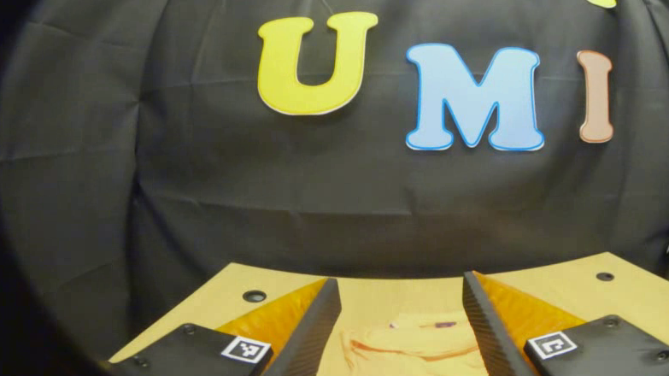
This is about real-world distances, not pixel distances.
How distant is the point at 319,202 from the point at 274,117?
0.914ft

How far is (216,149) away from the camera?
0.754 m

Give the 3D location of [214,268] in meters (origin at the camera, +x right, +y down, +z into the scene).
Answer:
(-0.422, 0.314, 0.836)

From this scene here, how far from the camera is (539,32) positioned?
47.6cm

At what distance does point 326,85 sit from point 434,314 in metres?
0.659

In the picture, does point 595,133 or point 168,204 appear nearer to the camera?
point 595,133

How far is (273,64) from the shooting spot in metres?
0.678

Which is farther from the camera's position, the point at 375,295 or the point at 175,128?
the point at 175,128

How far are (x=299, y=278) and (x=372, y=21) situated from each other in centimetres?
78.9

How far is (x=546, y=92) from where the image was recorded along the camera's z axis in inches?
20.16

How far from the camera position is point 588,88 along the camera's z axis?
0.449m

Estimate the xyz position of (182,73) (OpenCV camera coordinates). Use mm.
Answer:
(-555, -407, 765)

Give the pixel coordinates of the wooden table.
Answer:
[621,298]

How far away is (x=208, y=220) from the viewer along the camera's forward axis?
0.800 meters

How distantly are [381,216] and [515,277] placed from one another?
0.394m

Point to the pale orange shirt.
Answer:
[412, 370]

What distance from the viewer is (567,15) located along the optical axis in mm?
415

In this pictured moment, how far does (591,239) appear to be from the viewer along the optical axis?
1.793 feet
